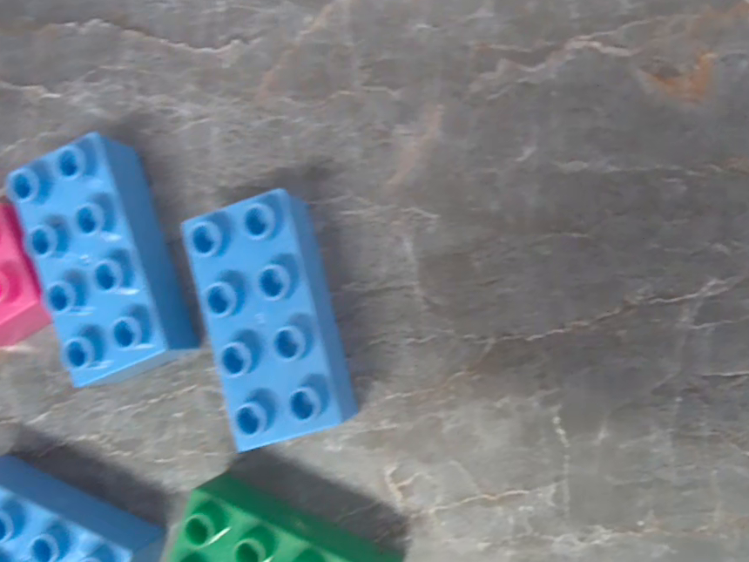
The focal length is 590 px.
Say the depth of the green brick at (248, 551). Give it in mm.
166 mm
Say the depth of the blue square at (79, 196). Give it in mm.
171 mm
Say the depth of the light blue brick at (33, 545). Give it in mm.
173 mm
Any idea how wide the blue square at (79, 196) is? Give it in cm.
3.7 cm
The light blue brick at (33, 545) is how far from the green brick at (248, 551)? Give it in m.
0.066 m
